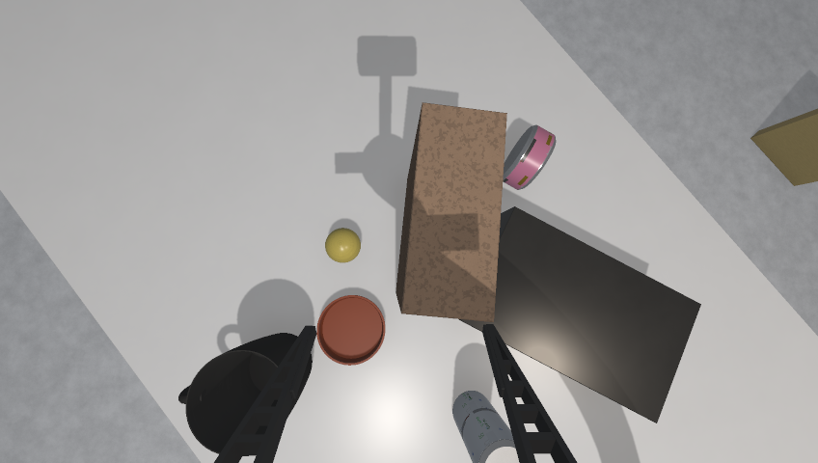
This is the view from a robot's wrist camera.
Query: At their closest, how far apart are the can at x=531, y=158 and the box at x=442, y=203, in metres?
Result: 0.059
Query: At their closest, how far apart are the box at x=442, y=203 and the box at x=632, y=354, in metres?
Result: 0.010
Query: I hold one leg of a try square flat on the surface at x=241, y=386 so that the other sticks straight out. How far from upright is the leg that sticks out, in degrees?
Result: 85
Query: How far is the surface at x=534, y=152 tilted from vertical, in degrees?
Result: 76
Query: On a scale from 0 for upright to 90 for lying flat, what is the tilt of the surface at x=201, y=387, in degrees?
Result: 1
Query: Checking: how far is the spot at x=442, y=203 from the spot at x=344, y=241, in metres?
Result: 0.196
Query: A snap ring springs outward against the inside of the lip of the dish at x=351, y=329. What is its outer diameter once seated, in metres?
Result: 0.085
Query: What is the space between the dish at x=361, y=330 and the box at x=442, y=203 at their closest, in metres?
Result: 0.031
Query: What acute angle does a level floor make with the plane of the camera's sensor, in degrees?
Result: 8
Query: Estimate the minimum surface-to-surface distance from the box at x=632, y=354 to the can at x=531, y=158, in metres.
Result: 0.044
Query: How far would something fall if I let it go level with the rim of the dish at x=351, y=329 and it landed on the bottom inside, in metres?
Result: 0.014
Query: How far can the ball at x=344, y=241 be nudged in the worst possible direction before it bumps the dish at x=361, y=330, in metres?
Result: 0.044
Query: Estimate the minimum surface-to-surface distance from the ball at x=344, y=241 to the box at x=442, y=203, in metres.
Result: 0.054
